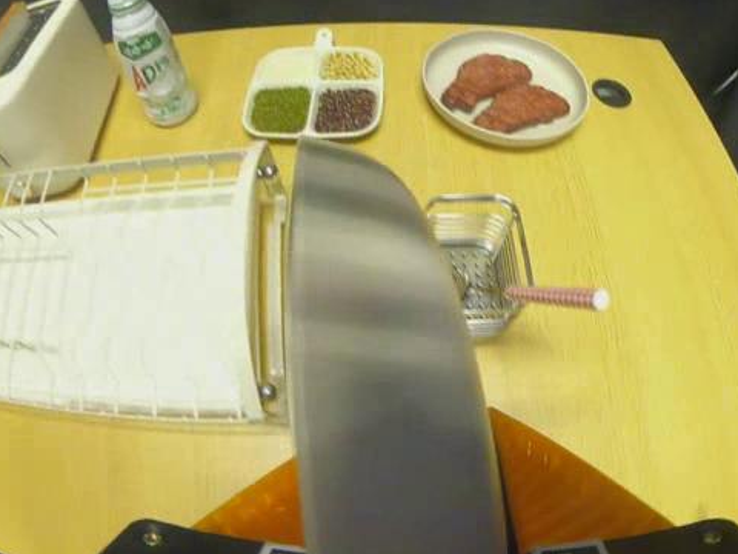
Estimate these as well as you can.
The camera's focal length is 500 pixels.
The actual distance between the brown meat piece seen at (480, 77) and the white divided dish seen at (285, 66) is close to 23.6 centimetres.
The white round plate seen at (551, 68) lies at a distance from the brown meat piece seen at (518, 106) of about 10.6 centimetres.
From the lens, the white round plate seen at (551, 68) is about 60.5 centimetres away.
